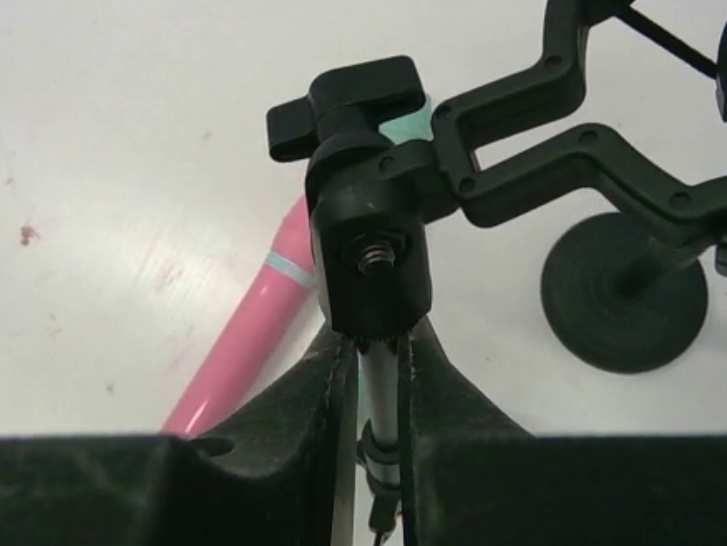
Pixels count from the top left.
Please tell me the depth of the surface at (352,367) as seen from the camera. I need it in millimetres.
Roughly 112 mm.

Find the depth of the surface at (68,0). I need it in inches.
Close to 22 in.

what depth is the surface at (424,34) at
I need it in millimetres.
507 mm, roughly.

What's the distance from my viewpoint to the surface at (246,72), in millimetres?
Estimated at 518 mm.

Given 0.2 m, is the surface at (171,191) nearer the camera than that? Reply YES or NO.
NO

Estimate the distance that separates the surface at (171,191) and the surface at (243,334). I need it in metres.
roughly 0.14 m

